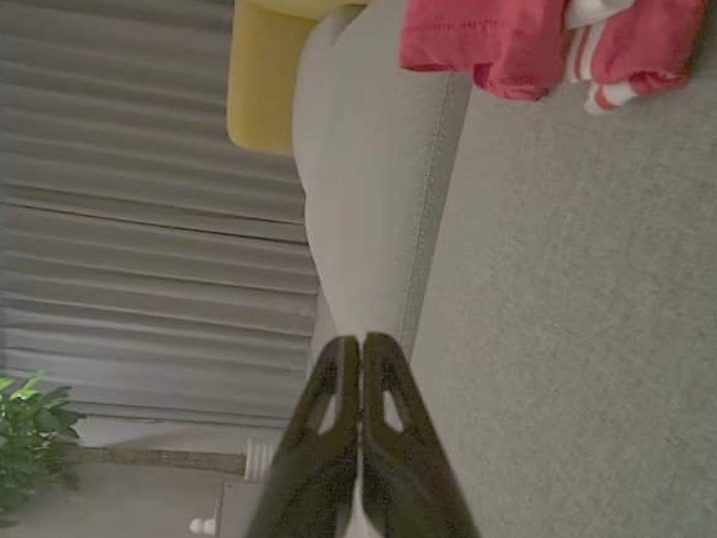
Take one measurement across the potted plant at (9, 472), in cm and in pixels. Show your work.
True size ≈ 76.8 cm
Endpoints: (7, 526), (15, 381)
Size in pixels = sqrt((15 - 7)^2 + (526 - 381)^2) = 145 px
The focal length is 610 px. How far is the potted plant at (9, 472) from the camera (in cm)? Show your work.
Depth = focal length * true size / size in pixels = 610 * 76.8 / 145 = 323.1 cm
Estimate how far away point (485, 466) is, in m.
0.261
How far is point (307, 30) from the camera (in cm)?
255.5
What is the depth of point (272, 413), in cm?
421.2
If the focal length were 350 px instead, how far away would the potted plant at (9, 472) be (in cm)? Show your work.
Depth = focal length * true size / size in pixels = 350 * 76.8 / 145 = 185.4 cm
